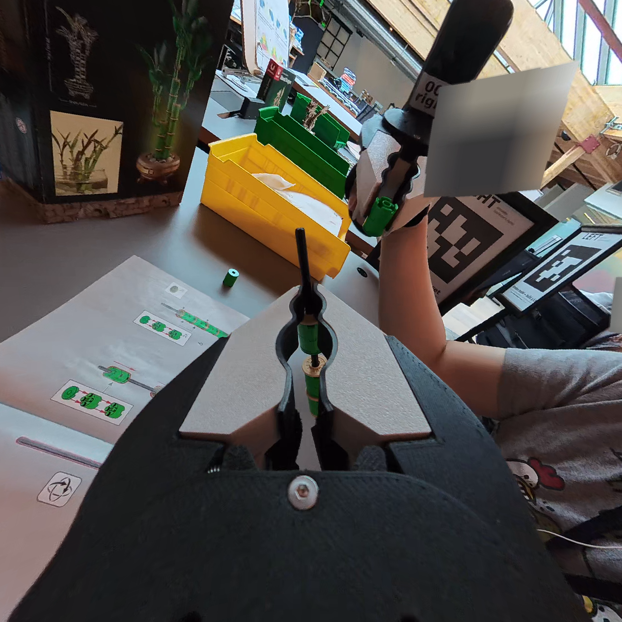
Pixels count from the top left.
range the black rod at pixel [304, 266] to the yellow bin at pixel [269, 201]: 14.4 inches
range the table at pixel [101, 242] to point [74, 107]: 5.2 inches
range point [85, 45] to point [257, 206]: 10.1 inches
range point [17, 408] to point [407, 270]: 16.0 inches
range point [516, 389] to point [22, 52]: 23.4 inches
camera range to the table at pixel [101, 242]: 12.3 inches
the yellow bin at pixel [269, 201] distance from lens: 17.4 inches
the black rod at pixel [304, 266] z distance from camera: 4.8 inches
